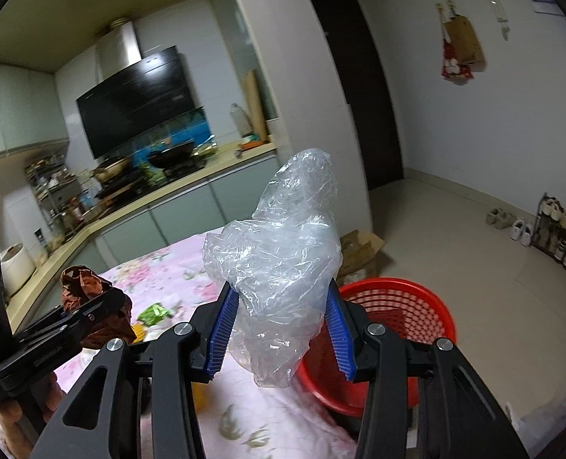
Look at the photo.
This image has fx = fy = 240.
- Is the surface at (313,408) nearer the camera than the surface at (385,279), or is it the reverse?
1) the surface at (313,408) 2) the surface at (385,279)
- 1) the surface at (313,408)
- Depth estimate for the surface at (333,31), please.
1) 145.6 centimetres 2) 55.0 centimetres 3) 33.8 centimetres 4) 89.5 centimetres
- 1) 145.6 centimetres
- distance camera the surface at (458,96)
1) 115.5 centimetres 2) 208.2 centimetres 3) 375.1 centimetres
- 1) 115.5 centimetres
